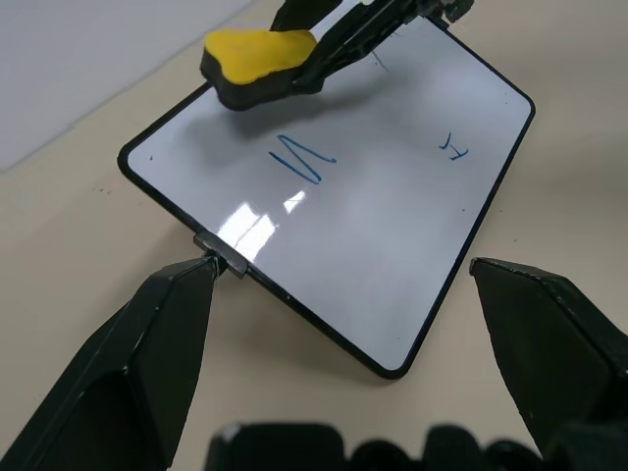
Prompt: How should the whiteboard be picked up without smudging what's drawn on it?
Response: Hold it by its dark frame and keep off the white surface.

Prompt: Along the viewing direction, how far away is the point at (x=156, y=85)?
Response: approximately 32.5 cm

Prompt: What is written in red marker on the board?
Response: Nothing; the marker writing is blue.

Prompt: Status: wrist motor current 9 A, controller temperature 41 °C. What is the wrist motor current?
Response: The wrist motor current is 9 A.

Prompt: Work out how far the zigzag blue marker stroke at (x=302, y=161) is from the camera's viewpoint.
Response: approximately 21.8 cm

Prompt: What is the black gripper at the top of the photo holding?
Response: It is holding a dark eraser-like pad with a yellow top.

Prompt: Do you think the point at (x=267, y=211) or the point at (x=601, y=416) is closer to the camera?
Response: the point at (x=601, y=416)

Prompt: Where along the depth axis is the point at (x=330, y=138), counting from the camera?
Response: approximately 22.9 cm

